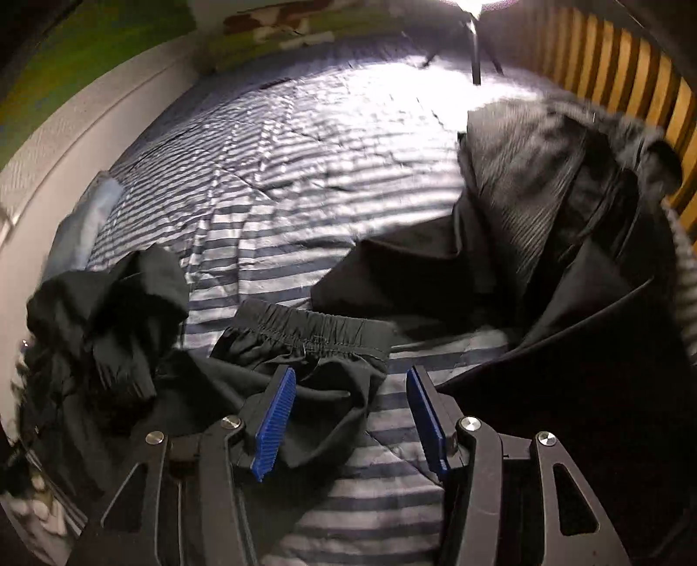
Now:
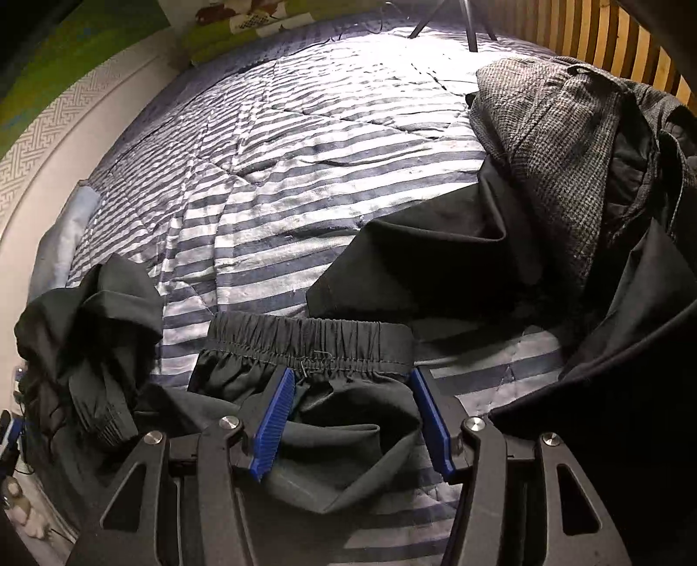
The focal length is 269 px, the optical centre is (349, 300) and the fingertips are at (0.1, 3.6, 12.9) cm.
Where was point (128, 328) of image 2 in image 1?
[160, 306]
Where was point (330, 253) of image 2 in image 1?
[331, 261]
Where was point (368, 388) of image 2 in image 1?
[347, 366]
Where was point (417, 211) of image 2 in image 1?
[400, 233]
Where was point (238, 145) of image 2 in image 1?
[261, 163]
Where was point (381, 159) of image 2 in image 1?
[378, 188]
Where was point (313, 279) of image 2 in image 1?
[317, 279]
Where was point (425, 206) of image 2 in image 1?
[408, 229]
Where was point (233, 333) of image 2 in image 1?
[254, 316]
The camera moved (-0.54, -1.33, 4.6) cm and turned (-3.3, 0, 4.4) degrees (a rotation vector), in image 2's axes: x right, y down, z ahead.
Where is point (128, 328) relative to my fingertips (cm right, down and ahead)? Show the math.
Same point in image 1: (160, 306)
Lens distortion: too large to triangulate
Depth by eye ≈ 13.5 cm
Right of the camera ≈ -15.0 cm
Down from the camera ≈ 1.9 cm
Offset = (right, down, depth) - fingertips = (-15.0, 1.9, 13.5) - (0.1, 3.6, 12.9) = (-15.1, -1.7, 0.6) cm
Would closing now pinch that exact spot? no
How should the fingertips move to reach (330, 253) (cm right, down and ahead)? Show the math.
Same point in image 1: (331, 261)
Lens distortion: small
With the camera's turn undone = (331, 261) rotated by (3.3, 0, -4.4) degrees = (327, 247)
Shift in y = 247 - 253 = -6 px, too small to triangulate
Depth by eye ≈ 15.8 cm
Right of the camera = (x - centre x) * depth / focal length = (330 - 349) * 15.8 / 269 = -1.1 cm
Down from the camera = (y - centre y) * depth / focal length = (253 - 300) * 15.8 / 269 = -2.8 cm
Offset = (right, down, depth) - fingertips = (-1.1, -2.8, 15.8) - (0.1, 3.6, 12.9) = (-1.2, -6.4, 2.9) cm
Would closing now pinch that exact spot? no
